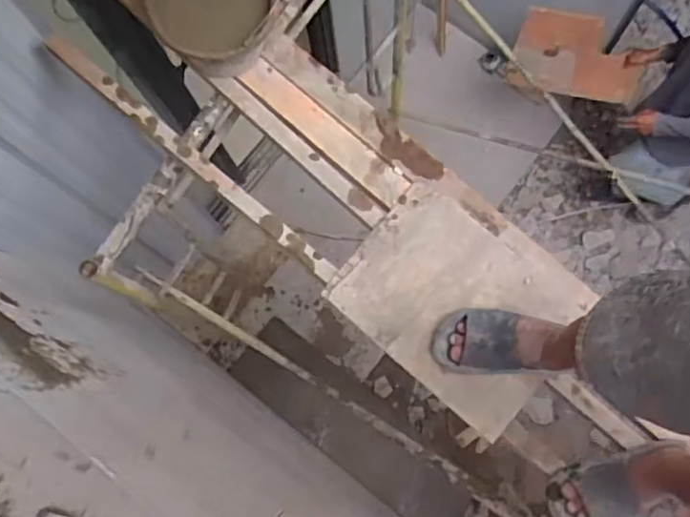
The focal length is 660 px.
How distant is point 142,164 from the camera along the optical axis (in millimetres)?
2082

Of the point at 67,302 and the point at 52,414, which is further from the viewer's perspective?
the point at 67,302

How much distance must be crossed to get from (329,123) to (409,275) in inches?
14.40

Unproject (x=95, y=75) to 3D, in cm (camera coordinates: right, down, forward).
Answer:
(-53.0, -39.1, 144.9)

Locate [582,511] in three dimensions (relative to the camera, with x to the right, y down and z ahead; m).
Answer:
(0.441, 0.470, 1.203)

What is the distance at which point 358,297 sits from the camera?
1294mm

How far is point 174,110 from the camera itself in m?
2.341

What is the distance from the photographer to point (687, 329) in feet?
2.088

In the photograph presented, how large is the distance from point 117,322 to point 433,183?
127.7cm

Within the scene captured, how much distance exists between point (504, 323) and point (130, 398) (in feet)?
2.707

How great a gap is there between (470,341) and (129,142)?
1.258m

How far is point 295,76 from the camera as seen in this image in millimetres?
1425

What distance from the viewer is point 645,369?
687 millimetres

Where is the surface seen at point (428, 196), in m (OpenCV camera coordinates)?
(0.172, -0.128, 1.343)

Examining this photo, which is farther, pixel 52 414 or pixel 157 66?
pixel 157 66

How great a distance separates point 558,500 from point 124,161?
5.068 ft

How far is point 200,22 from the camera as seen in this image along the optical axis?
4.530 ft

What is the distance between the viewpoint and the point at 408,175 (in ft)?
4.459

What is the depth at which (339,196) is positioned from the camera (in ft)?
4.556

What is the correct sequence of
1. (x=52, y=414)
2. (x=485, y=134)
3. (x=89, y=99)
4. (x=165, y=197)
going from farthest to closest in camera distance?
(x=485, y=134)
(x=89, y=99)
(x=165, y=197)
(x=52, y=414)

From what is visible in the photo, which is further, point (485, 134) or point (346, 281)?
point (485, 134)

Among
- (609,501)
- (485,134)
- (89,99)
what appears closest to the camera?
(609,501)

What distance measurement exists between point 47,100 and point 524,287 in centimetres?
126.9
